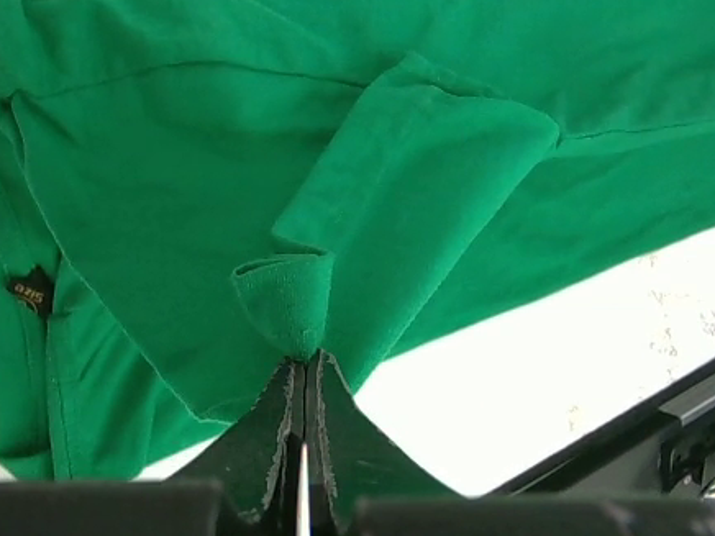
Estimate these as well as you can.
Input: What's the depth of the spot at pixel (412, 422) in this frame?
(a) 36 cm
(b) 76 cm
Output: a
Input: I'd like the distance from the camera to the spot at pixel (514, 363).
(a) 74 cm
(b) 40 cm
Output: b
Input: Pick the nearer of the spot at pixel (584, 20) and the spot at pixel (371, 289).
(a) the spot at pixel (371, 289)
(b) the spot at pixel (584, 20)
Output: a
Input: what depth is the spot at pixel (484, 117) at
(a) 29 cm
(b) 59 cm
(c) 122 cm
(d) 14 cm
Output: a
